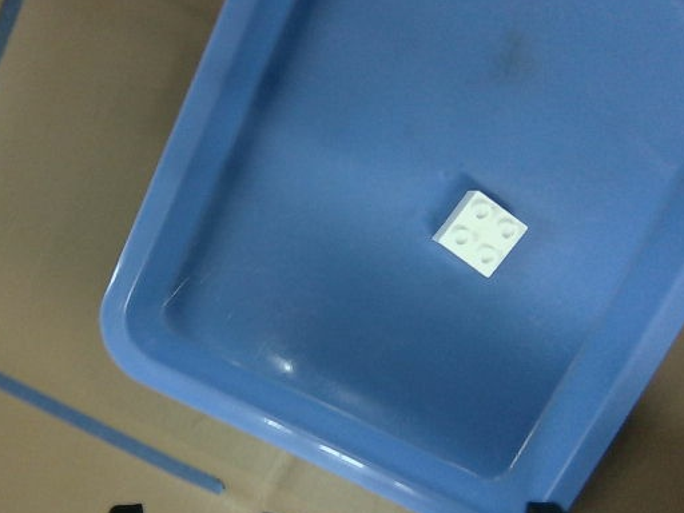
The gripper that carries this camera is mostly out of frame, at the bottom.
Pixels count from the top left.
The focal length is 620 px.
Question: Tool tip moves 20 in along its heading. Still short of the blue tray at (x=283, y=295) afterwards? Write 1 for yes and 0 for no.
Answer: 0

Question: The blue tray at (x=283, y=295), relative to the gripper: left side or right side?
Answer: left

